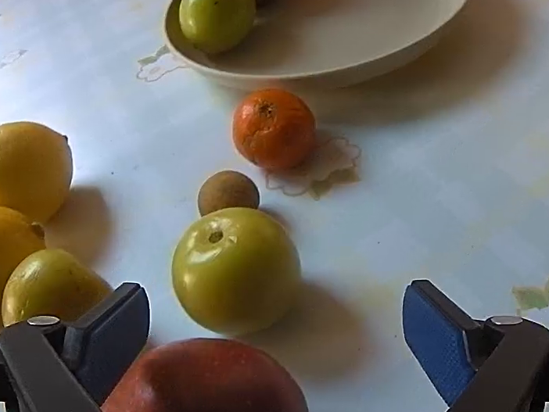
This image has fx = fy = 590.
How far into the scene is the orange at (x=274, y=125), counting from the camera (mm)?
262 mm

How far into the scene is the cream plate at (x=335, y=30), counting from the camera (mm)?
349 mm

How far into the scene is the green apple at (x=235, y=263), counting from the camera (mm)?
196 mm

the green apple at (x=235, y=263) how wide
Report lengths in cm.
4.6 cm

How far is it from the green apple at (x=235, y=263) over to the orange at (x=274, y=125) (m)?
0.083 m

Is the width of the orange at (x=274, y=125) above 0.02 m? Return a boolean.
true

